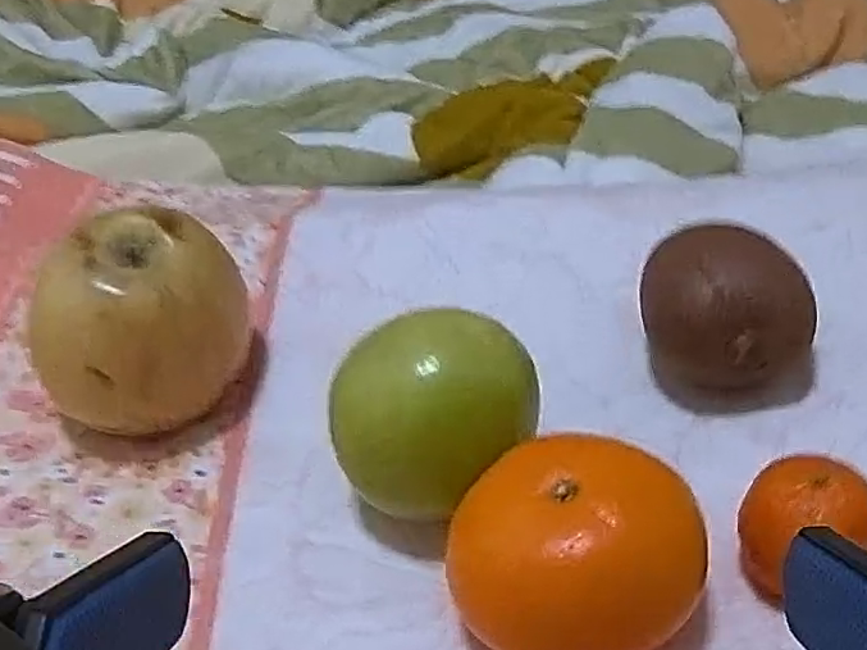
Query: A mislabeled point sits on the brown kiwi although it was supposed to mark the big orange at pixel 575,554. Is the mistake an offset to the right or left?
Result: right
Query: Which side of the brown kiwi is the inner side, facing the big orange at pixel 575,554, in the image, right or left?
Result: left
